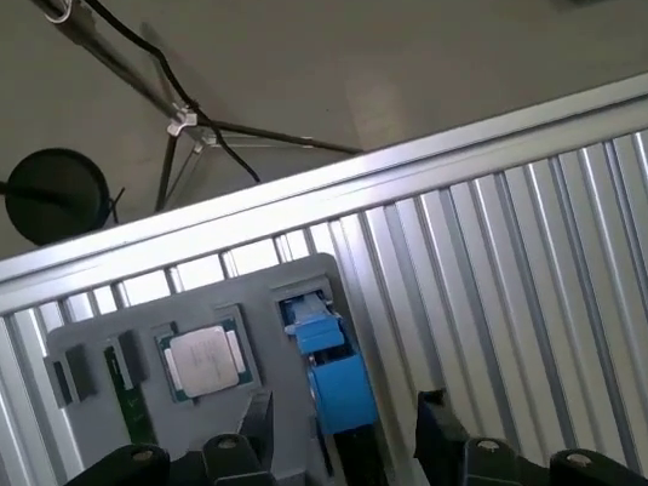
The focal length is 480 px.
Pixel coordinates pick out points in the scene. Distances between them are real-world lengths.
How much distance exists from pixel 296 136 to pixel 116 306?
2.843 feet

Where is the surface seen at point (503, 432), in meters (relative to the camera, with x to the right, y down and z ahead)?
(0.125, 0.132, 0.334)

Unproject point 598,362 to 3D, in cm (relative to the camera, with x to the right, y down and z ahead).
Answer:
(19.3, 8.4, 33.9)

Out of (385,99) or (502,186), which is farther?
(385,99)

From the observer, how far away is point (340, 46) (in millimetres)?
1157

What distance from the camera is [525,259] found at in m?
0.34

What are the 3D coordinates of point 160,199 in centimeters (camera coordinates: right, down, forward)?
(-36.5, -9.7, 106.0)

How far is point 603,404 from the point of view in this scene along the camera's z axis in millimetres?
337

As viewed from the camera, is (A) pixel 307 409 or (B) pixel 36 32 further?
(B) pixel 36 32

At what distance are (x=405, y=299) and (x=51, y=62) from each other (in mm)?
1151

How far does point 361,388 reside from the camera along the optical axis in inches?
7.00

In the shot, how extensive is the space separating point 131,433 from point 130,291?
3.70 inches

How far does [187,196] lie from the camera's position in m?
1.10

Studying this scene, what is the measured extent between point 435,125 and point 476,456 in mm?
1133

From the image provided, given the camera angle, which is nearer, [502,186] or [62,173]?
[502,186]

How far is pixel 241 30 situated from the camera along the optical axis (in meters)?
1.15

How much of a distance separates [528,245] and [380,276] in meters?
0.11

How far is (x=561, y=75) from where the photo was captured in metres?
1.18

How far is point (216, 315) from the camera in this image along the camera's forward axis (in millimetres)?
317

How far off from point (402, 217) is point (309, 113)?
856 mm

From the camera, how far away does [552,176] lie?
0.35m
